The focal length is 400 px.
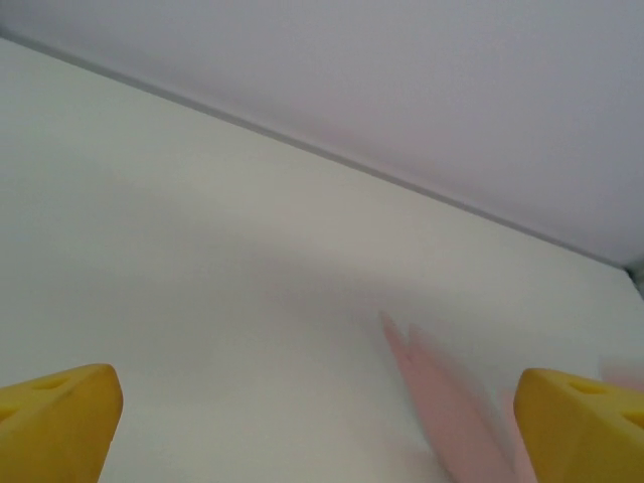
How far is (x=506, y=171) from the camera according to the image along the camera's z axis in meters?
0.68

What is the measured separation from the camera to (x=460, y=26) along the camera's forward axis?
497mm

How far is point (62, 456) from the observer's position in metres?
0.07

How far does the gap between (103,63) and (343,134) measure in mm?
353

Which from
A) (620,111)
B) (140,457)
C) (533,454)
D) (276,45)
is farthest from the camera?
(620,111)

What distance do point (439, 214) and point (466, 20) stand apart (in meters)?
0.26

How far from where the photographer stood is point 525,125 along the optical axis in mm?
610

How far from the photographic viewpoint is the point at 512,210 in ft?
2.47

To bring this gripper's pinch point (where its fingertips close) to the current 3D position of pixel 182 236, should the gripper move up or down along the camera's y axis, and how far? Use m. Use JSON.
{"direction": "up", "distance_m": 0.039}

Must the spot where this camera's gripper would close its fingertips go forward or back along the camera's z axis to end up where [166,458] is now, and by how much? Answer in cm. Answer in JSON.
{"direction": "forward", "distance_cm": 18.3}

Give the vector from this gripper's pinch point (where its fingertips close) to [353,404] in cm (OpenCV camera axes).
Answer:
(3.0, 11.4, 26.6)

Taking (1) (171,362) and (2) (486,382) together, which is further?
(2) (486,382)

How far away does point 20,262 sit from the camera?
31.5 cm

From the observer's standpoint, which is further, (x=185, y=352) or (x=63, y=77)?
(x=63, y=77)

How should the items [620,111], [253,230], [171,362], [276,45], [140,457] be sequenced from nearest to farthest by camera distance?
[140,457]
[171,362]
[253,230]
[276,45]
[620,111]

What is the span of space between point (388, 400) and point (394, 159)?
0.41 m

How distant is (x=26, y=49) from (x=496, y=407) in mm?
677

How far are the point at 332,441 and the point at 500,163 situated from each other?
542 millimetres

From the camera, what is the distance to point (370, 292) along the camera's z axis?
0.45 metres

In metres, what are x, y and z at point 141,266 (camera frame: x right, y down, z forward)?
(-0.161, 0.022, 0.356)

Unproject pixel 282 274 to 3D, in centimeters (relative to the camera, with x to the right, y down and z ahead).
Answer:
(-3.8, 3.4, 41.6)

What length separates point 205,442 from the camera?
0.957 ft

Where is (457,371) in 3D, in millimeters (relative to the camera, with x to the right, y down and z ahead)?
(152, 143, 431)

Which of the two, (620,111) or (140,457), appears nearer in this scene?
(140,457)

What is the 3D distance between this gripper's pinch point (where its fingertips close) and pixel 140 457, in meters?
0.24

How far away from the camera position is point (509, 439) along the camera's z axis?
403 mm

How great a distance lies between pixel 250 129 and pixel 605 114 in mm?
538
